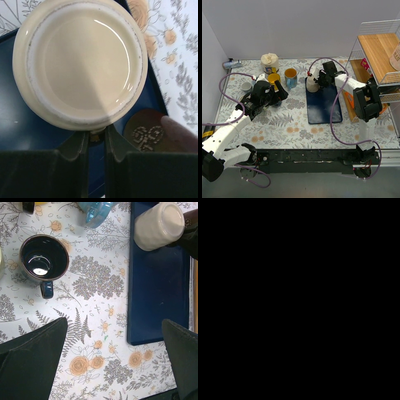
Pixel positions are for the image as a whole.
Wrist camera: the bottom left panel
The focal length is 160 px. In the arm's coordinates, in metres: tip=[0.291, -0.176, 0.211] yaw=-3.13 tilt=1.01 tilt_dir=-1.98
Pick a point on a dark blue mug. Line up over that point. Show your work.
Dark blue mug: at (43, 258)
Going straight down, the gripper lands at: (60, 312)
Error right in the picture ≈ -0.034 m
Error up in the picture ≈ 0.096 m
Picture right, in the arm's axes = (cos(yaw), sin(yaw)) = (cos(-3.13), sin(-3.13)) = (-1.000, -0.012)
Picture up, in the arm's axes = (-sin(yaw), cos(yaw)) = (0.012, -1.000)
Move = error right · picture right + error up · picture up = -0.034 · (-1.000, -0.012) + 0.096 · (0.012, -1.000) = (0.035, -0.096) m
Target = tip + move = (0.291, -0.176) + (0.035, -0.096) = (0.326, -0.272) m
Distance to move = √(0.035² + (-0.096)²) = 0.102 m
Lined up already (within 0.02 m)? 0.102 ≥ 0.02, so no
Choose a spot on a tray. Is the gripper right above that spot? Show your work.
Tray: at (151, 301)
Going straight down, the gripper lands at: (60, 312)
Error right in the picture ≈ 0.231 m
Error up in the picture ≈ 0.024 m
Picture right, in the arm's axes = (cos(yaw), sin(yaw)) = (cos(-3.13), sin(-3.13)) = (-1.000, -0.012)
Picture up, in the arm's axes = (-sin(yaw), cos(yaw)) = (0.012, -1.000)
Move = error right · picture right + error up · picture up = 0.231 · (-1.000, -0.012) + 0.024 · (0.012, -1.000) = (-0.231, -0.027) m
Target = tip + move = (0.291, -0.176) + (-0.231, -0.027) = (0.060, -0.203) m
Distance to move = √((-0.231)² + (-0.027)²) = 0.233 m
Lined up (within 0.02 m)? 0.233 ≥ 0.02, so no
